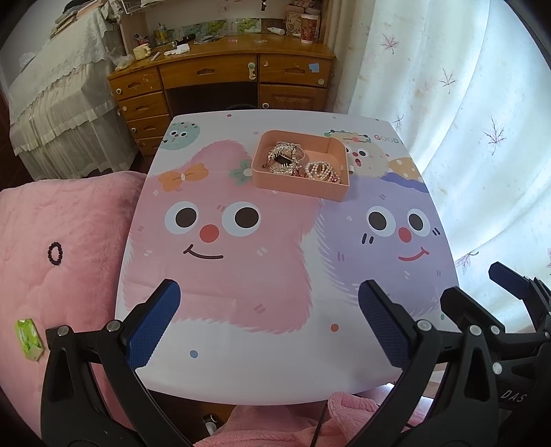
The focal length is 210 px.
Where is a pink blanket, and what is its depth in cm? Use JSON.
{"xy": [94, 252], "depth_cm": 46.1}
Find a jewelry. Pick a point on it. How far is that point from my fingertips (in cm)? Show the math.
Where the fingertips would meet: at (269, 271), depth ≈ 13.1 cm
Jewelry: at (322, 171), depth ≈ 41.2 cm
Ahead = object depth - fingertip depth = 41.2 - 13.1 = 28.1 cm
Right of the fingertips ≈ 10.6 cm
Down from the fingertips ≈ -12.5 cm
Straight-line distance = √(ahead² + right² + down²) = √(28.1² + 10.6² + (-12.5)²) = 32.5 cm
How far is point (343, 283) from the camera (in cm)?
31.2
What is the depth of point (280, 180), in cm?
37.2
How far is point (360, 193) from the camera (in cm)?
40.3
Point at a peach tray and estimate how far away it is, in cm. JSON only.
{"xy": [318, 148], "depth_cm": 44.6}
